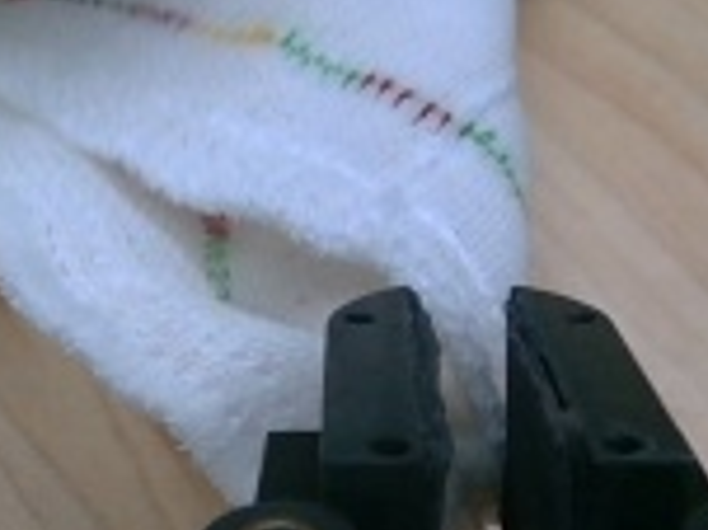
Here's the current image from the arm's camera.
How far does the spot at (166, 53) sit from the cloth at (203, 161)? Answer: Somewhere around 18 millimeters.
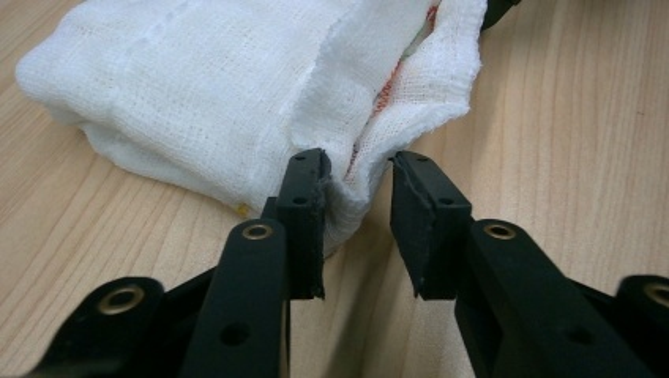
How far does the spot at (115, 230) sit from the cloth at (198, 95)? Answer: Somewhere around 56 millimeters.
